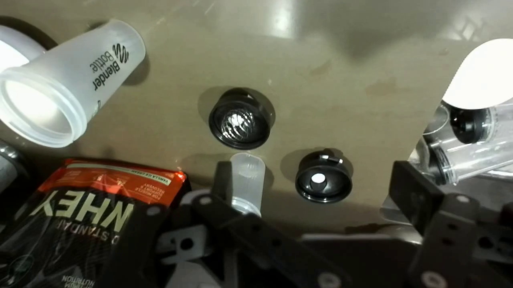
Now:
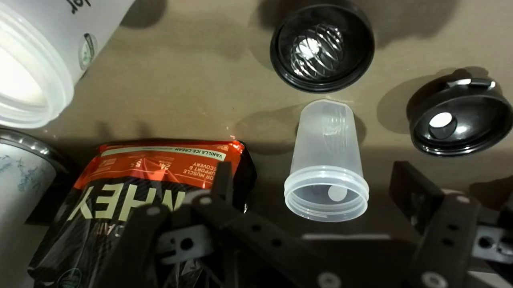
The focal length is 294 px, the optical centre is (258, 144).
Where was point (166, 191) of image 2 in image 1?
[119, 202]
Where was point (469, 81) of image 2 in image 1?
[327, 157]
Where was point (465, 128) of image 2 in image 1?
[330, 186]
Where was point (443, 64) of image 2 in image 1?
[317, 143]
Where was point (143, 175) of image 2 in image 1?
[102, 187]
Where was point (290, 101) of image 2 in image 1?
[222, 149]
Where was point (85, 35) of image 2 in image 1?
[98, 101]
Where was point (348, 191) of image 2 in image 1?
hidden
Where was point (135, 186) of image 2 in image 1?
[94, 195]
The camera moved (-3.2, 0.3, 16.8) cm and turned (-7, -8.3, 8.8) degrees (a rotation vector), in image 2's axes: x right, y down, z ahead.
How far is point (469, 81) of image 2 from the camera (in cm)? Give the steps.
Same point in image 1: (327, 157)
Lens distortion: small
Without the rotation = (327, 157) rotated by (7, 8.3, -8.8) degrees = (373, 106)
Disparity in x = 373 - 469 = -96 px
Pixels from centre = 373 - 258 = 115 px
Depth = (focal length * move right - pixels from centre * move ahead) / disparity = (294 * (-3.2) - 115 * 16.8) / (-96) = (-940.8 - 1932) / (-96) = -2872.8 / (-96) = 29.9 cm
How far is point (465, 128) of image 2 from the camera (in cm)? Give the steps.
Same point in image 1: (330, 186)
Lens distortion: small
Without the rotation = (330, 186) rotated by (7, 8.3, -8.8) degrees = (379, 136)
Disparity in x = 379 - 465 = -86 px
Pixels from centre = 379 - 258 = 121 px
Depth = (focal length * move right - pixels from centre * move ahead) / disparity = (294 * (-3.2) - 121 * 16.8) / (-86) = (-940.8 - 2032.8) / (-86) = -2973.6 / (-86) = 34.6 cm
